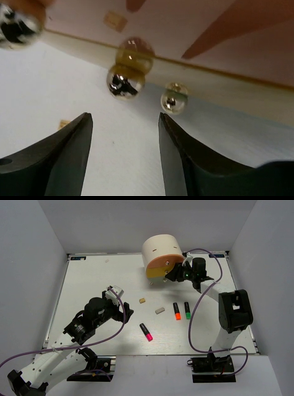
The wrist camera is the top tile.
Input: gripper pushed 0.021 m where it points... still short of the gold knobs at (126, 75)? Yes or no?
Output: No.
